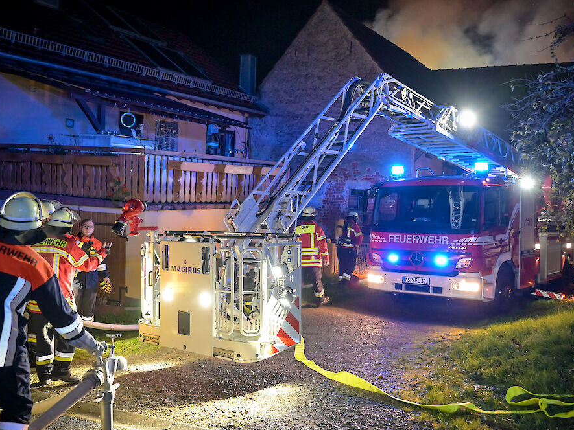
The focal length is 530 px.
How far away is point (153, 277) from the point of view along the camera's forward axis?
617cm

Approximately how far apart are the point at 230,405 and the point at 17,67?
1011 centimetres

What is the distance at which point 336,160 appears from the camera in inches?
327

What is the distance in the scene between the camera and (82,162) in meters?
9.84

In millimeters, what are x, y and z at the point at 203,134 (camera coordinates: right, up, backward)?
(-2640, 2552, -16876)

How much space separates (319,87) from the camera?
695 inches

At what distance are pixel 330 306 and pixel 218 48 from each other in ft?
57.7

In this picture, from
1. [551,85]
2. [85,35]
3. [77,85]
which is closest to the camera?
[551,85]

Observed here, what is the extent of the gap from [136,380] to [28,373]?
2351 mm

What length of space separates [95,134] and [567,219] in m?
10.5

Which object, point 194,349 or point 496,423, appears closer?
point 496,423

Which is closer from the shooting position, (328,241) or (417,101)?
(417,101)

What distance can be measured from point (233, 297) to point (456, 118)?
21.0 ft

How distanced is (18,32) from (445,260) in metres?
10.7

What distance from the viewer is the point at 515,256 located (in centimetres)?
953

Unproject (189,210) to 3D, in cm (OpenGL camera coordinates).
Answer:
(-193, 9, -1056)

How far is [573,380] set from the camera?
5145 mm

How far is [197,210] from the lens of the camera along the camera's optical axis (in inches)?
425

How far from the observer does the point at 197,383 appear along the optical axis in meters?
5.69

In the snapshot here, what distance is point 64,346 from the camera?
18.6 feet

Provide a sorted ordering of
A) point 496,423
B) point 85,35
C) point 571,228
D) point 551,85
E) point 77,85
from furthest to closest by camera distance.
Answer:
1. point 85,35
2. point 77,85
3. point 571,228
4. point 551,85
5. point 496,423

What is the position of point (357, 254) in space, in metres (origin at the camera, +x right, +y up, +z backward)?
(1.61, -0.91, -11.95)
